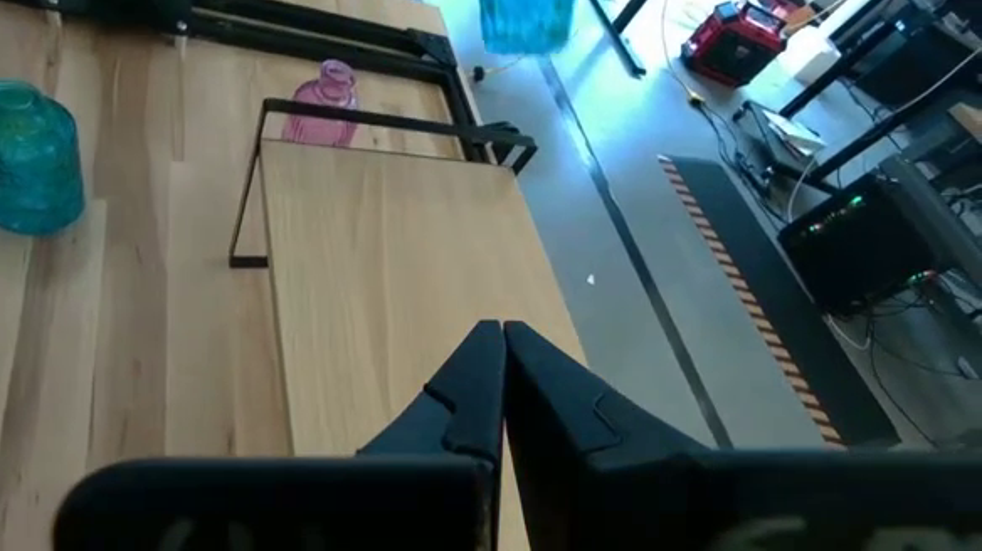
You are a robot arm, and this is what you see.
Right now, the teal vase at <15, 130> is 0.38 metres from the gripper tips.
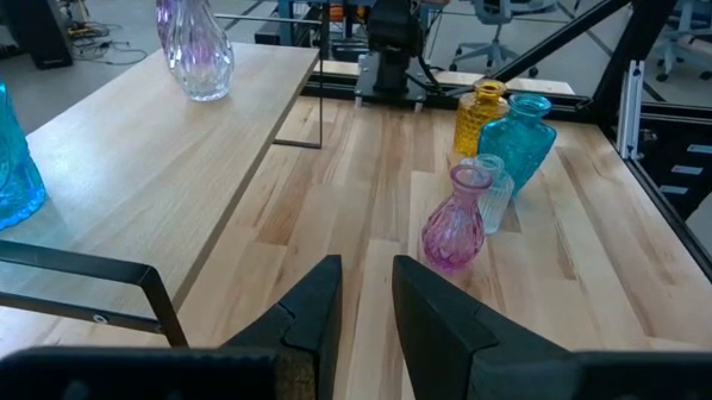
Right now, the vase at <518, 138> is 0.40 metres from the gripper tips.
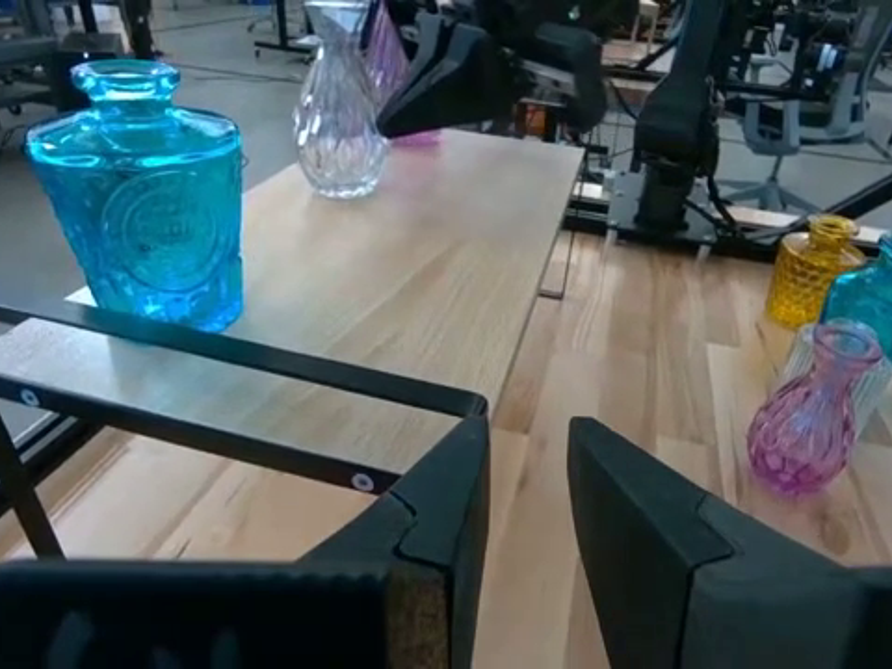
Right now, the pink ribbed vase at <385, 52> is 0.41 metres from the gripper tips.
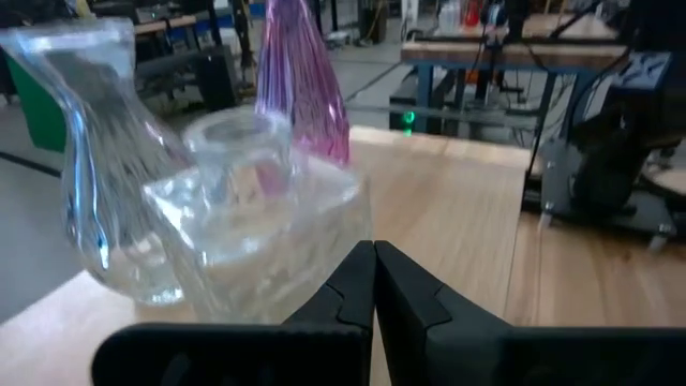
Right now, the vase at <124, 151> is 0.10 metres from the gripper tips.
